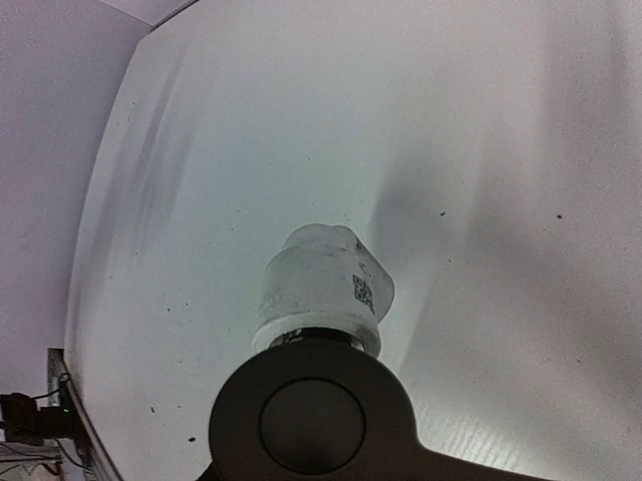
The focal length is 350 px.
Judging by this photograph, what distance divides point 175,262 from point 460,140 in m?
0.26

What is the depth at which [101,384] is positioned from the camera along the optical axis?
416 mm

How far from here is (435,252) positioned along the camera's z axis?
161 mm

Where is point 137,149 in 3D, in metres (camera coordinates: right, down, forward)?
(-0.245, -0.127, 0.428)

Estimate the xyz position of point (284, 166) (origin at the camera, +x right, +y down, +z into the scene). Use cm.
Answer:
(-2.0, -5.1, 23.5)

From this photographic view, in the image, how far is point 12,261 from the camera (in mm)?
503

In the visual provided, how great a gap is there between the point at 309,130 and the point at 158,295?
22.1 centimetres

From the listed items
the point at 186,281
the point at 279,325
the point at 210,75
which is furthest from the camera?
the point at 210,75

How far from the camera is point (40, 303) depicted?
56.2cm

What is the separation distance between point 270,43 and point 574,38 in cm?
24.3

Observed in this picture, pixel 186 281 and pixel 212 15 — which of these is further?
pixel 212 15

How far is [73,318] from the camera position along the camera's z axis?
0.55 m

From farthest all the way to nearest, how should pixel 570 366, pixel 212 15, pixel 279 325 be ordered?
pixel 212 15 → pixel 570 366 → pixel 279 325

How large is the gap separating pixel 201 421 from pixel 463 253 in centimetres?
24.2

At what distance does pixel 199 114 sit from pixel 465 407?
34.0 cm

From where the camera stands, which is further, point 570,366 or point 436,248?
point 436,248

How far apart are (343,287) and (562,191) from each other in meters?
0.11

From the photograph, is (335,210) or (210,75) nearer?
(335,210)

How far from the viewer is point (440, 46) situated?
0.17m

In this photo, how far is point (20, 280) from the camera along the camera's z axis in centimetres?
52.2

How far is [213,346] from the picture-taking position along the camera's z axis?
25.5 cm

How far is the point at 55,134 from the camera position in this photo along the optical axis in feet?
1.72

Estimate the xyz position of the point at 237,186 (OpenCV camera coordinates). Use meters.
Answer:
(-0.060, -0.043, 0.265)
